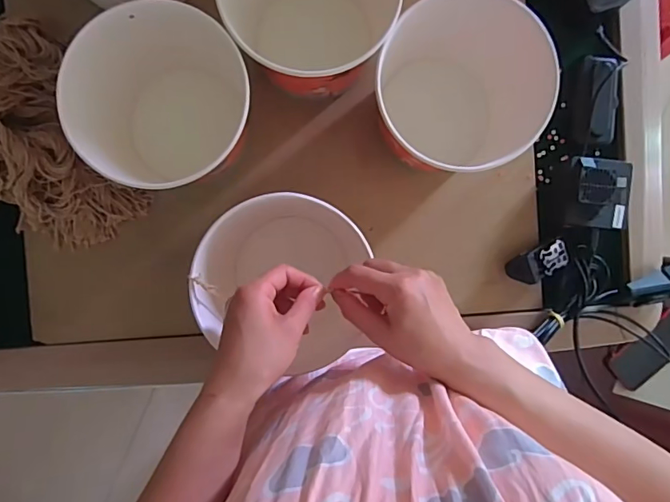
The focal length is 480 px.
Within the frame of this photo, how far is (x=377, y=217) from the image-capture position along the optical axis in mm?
569

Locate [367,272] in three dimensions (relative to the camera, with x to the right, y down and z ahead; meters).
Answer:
(0.026, 0.017, 0.384)

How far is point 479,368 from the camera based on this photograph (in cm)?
37.0

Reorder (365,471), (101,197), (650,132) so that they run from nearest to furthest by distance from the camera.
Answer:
(365,471) < (101,197) < (650,132)

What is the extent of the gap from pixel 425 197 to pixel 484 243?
94 mm

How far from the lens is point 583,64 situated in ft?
1.850

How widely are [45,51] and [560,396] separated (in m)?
0.586

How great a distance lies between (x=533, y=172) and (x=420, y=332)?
30.8cm

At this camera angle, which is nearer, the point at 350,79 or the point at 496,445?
the point at 496,445

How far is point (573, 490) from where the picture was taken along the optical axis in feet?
0.850

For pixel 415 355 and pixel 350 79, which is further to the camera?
pixel 350 79

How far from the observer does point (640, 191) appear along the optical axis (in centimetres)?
57.3

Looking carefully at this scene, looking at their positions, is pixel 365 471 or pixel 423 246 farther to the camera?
pixel 423 246

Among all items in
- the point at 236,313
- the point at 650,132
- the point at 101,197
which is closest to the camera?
the point at 236,313

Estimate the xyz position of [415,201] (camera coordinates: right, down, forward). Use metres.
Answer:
(0.093, -0.057, 0.561)

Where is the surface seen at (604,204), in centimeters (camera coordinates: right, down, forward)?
(29.9, -5.2, 53.6)

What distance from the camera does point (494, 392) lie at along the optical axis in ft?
1.202

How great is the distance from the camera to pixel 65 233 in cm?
53.9

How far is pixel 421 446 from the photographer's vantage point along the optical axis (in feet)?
1.043

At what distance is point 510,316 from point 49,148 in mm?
540

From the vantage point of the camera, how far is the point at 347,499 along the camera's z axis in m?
0.270

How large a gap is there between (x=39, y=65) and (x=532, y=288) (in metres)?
0.596

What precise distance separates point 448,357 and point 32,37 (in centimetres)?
50.1
